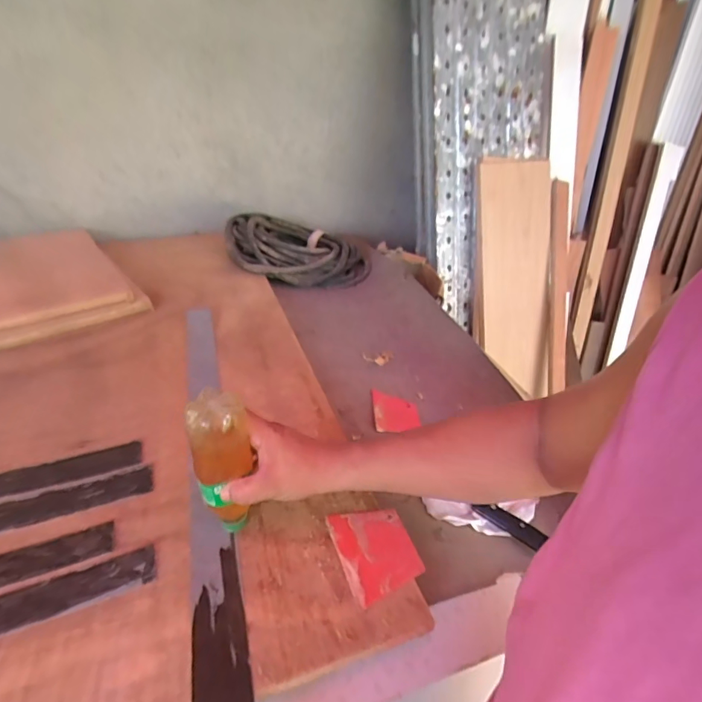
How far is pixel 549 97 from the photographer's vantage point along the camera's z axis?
4.075 feet

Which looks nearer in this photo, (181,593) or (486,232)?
(181,593)

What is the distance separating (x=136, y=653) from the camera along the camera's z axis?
0.405m

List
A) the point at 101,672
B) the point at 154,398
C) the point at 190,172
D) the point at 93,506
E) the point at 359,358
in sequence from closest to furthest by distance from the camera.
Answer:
the point at 101,672 → the point at 93,506 → the point at 154,398 → the point at 359,358 → the point at 190,172

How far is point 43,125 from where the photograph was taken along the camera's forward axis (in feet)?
3.553

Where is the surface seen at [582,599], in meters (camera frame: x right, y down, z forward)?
(0.114, 0.122, 0.222)

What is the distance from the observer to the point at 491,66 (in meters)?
1.055

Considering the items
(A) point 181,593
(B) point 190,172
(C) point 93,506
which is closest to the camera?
(A) point 181,593

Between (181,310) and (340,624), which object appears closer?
(340,624)

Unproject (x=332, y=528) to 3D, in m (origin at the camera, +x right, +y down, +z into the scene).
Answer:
(-0.021, 0.204, 0.521)

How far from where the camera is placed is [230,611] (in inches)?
17.46

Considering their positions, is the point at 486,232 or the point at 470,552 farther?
the point at 486,232

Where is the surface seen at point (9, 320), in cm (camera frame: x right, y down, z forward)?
(-63.8, -5.7, 84.6)

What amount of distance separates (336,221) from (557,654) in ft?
4.722

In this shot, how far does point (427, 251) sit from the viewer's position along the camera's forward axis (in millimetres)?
1248

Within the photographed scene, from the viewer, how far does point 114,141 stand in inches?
45.95

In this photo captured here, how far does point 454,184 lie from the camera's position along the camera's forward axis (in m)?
1.188

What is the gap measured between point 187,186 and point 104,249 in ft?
1.040

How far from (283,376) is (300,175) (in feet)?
2.543

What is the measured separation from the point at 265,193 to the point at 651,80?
1.278 m

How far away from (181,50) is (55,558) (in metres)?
1.122

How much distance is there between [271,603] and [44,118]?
1210mm

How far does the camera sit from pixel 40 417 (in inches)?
26.45
